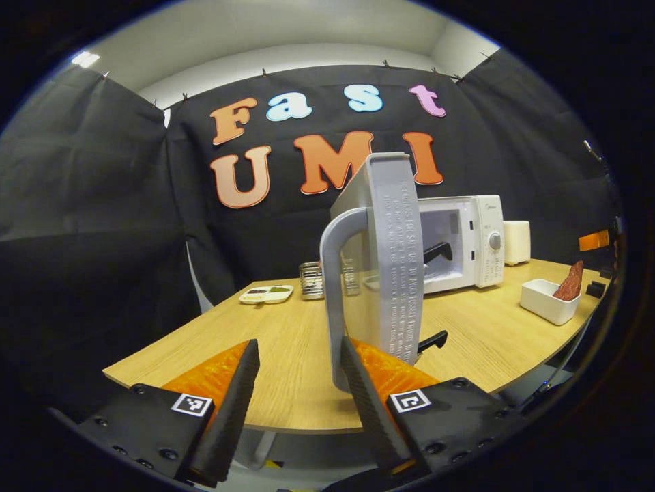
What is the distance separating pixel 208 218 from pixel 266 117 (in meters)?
0.678

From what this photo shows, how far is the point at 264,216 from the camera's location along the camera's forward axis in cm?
97.3

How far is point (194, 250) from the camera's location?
38.49 inches

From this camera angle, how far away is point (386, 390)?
7.8 centimetres

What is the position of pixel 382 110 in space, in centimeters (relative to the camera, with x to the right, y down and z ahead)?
(31.7, -78.1, 89.9)

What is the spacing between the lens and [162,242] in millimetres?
771

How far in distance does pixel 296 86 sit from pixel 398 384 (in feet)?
4.566

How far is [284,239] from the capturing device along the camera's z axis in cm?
99.3

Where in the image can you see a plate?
(266, 293)

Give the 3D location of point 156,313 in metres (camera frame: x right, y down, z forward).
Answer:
(-0.697, 0.326, 0.660)

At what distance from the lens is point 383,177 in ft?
0.405

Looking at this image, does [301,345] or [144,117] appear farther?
[144,117]

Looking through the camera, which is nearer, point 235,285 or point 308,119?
point 308,119

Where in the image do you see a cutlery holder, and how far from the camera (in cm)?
[311, 281], 64.1 cm

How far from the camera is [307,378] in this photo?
0.231 m

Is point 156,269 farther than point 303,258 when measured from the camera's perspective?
No

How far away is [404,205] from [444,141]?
1121 millimetres

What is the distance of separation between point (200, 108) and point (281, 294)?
1313 mm

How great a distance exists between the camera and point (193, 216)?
96.7cm
